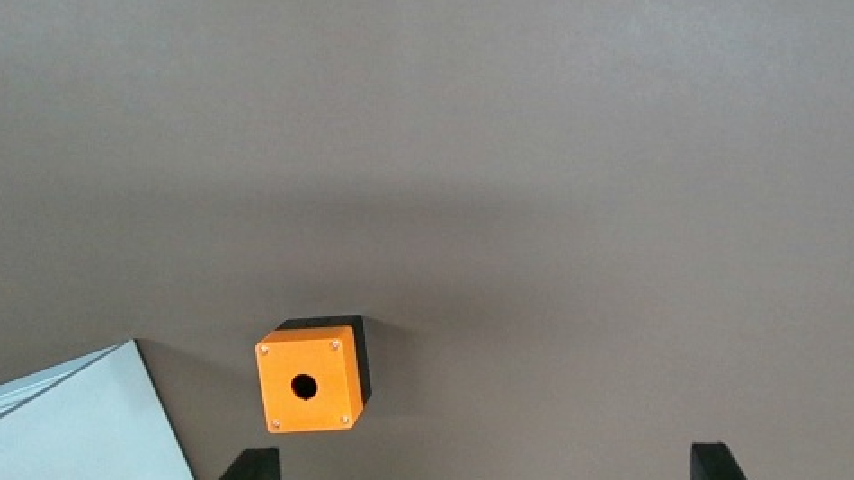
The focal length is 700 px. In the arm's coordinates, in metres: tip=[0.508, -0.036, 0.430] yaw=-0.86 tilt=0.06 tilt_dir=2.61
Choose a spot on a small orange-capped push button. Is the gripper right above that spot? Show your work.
Small orange-capped push button: at (310, 362)
Where the gripper would land: (545, 203)
Gap right in the picture ≈ -0.186 m
Gap up in the picture ≈ -0.118 m
Picture right, in the arm's axes = (cos(yaw), sin(yaw)) = (cos(-0.86), sin(-0.86)) = (0.652, -0.758)
Picture up, in the arm's axes = (-sin(yaw), cos(yaw)) = (0.758, 0.652)
Move = gap right · picture right + gap up · picture up = -0.186 · (0.652, -0.758) + (-0.118) · (0.758, 0.652) = (-0.211, 0.064) m
Goal = tip + move = (0.508, -0.036) + (-0.211, 0.064) = (0.297, 0.028) m
Length of the move = √((-0.211)² + 0.064²) = 0.220 m
Lined up (within 0.02 m)? 0.220 ≥ 0.02, so no
